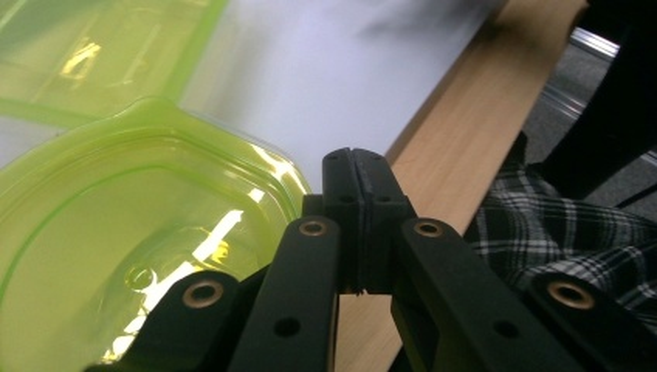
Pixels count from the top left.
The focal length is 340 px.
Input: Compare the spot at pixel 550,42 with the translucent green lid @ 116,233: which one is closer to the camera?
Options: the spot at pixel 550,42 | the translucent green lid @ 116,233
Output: the translucent green lid @ 116,233
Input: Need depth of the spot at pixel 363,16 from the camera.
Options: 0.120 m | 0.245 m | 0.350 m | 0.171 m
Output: 0.245 m
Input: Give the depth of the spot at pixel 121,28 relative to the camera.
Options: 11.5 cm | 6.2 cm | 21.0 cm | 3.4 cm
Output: 21.0 cm
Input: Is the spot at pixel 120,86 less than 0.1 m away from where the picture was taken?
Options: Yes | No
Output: No
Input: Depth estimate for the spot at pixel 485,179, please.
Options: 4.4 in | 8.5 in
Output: 8.5 in
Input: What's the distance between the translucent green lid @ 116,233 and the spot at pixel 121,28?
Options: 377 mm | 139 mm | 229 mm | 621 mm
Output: 139 mm
